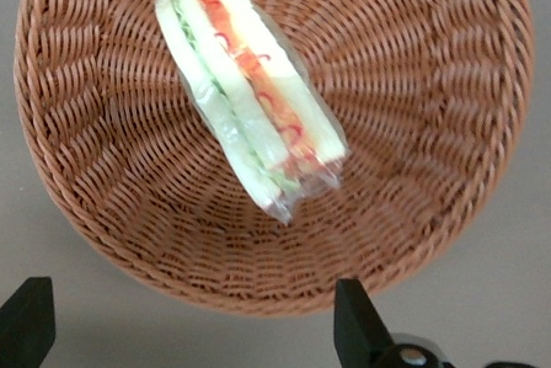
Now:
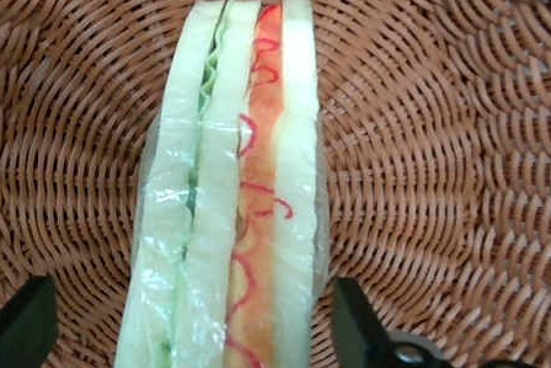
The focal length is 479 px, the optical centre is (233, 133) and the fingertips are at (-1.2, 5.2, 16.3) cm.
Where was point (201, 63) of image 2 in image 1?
[179, 29]
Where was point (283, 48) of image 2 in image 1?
out of view
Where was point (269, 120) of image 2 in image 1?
[228, 24]
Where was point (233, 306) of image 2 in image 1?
[271, 115]
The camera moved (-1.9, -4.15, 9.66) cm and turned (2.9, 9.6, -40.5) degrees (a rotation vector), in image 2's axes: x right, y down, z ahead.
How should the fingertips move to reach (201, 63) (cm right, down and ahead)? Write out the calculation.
In image 1: (179, 29)
Lens distortion: small
Corrected for the turn = (179, 29) rotated by (-2.9, -9.6, 40.5) degrees = (177, 13)
Parallax in y = 13 - 63 = -50 px
Pixels from centre = 13 - 133 = -120 px
Depth = (focal length * move down - pixels from centre * move ahead) / parallax = (479 * (-4.15) - (-120) * 9.66) / (-50) = (-1987.85 - (-1159.2)) / (-50) = -828.65 / (-50) = 16.6 cm
Right of the camera = (x - centre x) * depth / focal length = (201 - 233) * 16.6 / 479 = -1.1 cm
Down from the camera = (y - centre y) * depth / focal length = (63 - 133) * 16.6 / 479 = -2.4 cm
From the fingertips = (right, down, depth) - fingertips = (-1.1, -2.4, 16.6) - (-1.2, 5.2, 16.3) = (0.1, -7.6, 0.3) cm
Between the fingers? no
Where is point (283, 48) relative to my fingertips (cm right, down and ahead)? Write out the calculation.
In image 1: out of view, so can't triangulate
Depth ≈ 16.3 cm
Right of the camera = (x - centre x) * depth / focal length = (283 - 233) * 16.3 / 479 = 1.7 cm
Down from the camera = (y - centre y) * depth / focal length = (48 - 133) * 16.3 / 479 = -2.9 cm
From the fingertips = (right, down, depth) - fingertips = (1.7, -2.9, 16.3) - (-1.2, 5.2, 16.3) = (2.9, -8.1, 0.0) cm
Between the fingers? no
